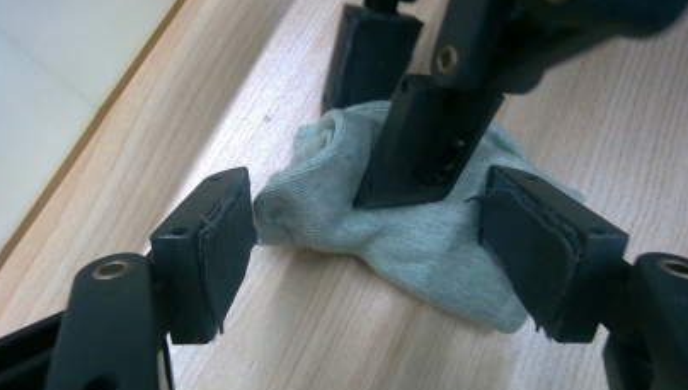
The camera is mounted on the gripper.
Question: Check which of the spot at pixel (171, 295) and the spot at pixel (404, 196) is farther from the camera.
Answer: The spot at pixel (404, 196)

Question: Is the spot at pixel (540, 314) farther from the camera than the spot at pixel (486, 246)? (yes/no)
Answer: No

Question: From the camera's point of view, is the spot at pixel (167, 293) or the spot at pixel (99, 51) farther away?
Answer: The spot at pixel (99, 51)

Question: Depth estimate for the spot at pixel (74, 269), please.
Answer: 12.4 centimeters

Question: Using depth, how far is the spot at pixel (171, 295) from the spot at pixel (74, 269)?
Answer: 8.4 centimeters

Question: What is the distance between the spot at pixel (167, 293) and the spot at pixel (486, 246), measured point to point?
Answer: 7.4 centimeters

